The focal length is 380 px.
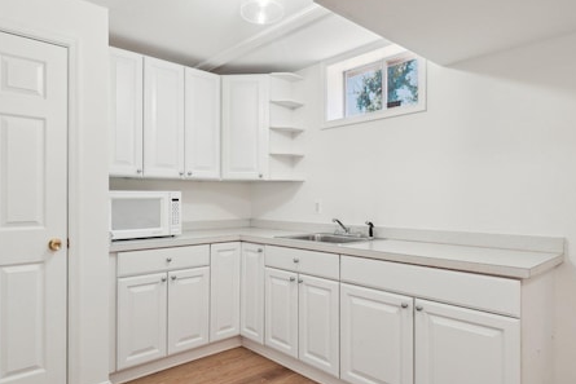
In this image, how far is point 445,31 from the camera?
1934 mm

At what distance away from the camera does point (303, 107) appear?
11.1ft

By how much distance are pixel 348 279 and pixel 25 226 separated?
1.81 m

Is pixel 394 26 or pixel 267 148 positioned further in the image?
pixel 267 148

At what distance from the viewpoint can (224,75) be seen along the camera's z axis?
3292 millimetres

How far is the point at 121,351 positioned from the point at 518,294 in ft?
7.20

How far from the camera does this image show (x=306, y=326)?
2448 mm

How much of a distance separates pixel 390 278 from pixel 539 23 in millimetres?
1400

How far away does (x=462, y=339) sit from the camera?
1763 millimetres

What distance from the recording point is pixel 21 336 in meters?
1.87

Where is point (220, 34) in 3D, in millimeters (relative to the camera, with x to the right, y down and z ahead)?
(-498, -1139, 2780)

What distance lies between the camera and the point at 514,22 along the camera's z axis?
1.87m

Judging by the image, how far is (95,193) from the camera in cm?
216

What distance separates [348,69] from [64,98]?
2106 millimetres

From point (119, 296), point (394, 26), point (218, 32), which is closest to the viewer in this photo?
point (394, 26)

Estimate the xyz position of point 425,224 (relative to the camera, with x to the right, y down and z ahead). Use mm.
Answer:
(894, 220, 2560)

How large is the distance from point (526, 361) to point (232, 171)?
2.34 m

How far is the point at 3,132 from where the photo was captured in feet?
6.07

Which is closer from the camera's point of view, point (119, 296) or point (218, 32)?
point (119, 296)

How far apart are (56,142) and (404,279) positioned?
6.60 feet

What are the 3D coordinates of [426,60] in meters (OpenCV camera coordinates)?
(0.87, -0.83, 2.53)

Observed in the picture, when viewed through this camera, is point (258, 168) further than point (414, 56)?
Yes

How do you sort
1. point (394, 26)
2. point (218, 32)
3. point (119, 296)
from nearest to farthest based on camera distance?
point (394, 26) < point (119, 296) < point (218, 32)
